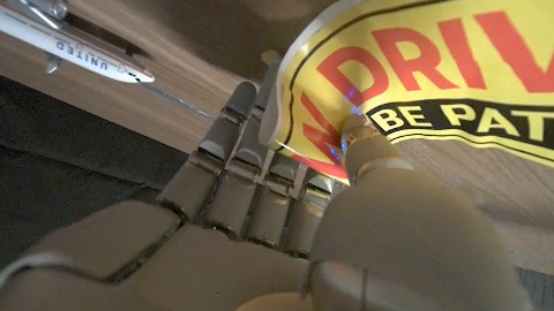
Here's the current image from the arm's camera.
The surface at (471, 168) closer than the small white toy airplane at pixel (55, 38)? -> no
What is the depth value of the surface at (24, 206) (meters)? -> 0.380 m
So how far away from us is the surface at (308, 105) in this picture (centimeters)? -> 11.5 cm
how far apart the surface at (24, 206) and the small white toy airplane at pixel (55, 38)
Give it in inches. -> 14.2 in
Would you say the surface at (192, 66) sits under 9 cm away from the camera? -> no
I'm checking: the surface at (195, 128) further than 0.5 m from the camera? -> no
